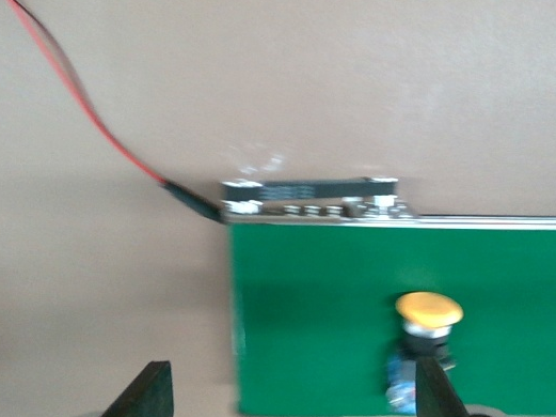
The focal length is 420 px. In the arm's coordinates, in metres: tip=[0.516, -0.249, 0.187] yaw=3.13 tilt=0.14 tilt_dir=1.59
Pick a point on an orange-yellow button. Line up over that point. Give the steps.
Orange-yellow button: at (429, 309)
Spot straight below the gripper: (306, 261)
Error right in the image ≈ 0.083 m
Error up in the image ≈ -0.033 m
Image right, in the arm's axes = (cos(yaw), sin(yaw)) = (cos(3.13), sin(3.13)) = (-1.000, 0.012)
Image up, in the arm's axes = (-sin(yaw), cos(yaw)) = (-0.012, -1.000)
Move = error right × image right + error up × image up = 0.083 × (-1.000, 0.012) + (-0.033) × (-0.012, -1.000) = (-0.083, 0.034) m
Goal = tip + move = (0.516, -0.249) + (-0.083, 0.034) = (0.433, -0.215) m
Distance to move = √((-0.083)² + 0.034²) = 0.090 m
Lined up to begin with (within 0.02 m)? 0.090 ≥ 0.02, so no
